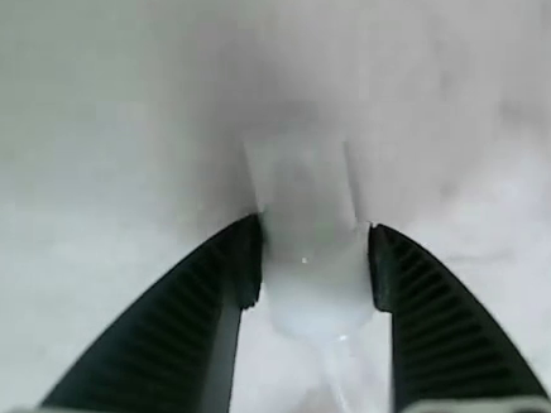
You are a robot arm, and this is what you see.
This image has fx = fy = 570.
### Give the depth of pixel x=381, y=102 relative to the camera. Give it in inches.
5.0 in.

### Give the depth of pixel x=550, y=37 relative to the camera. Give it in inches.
4.9 in.

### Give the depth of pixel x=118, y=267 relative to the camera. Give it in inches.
5.5 in.

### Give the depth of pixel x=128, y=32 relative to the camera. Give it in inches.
4.5 in.

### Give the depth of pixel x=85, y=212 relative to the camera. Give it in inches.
5.2 in.

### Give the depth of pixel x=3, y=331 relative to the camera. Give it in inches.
5.7 in.

